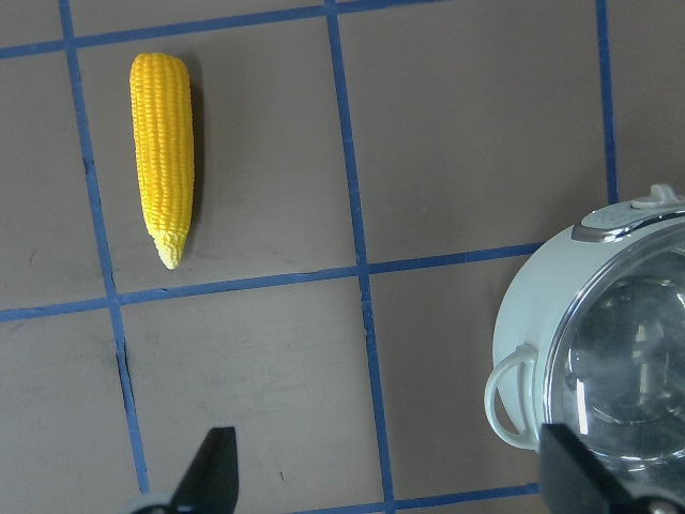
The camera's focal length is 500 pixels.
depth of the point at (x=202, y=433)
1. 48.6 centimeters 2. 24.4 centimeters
1

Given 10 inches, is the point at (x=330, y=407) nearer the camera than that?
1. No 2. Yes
1

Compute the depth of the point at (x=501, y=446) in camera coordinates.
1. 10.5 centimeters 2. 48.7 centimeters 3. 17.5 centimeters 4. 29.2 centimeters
2

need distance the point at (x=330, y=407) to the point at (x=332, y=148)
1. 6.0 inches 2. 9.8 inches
2

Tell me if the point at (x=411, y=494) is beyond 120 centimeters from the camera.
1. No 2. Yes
1

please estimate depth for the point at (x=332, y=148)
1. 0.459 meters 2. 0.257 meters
1

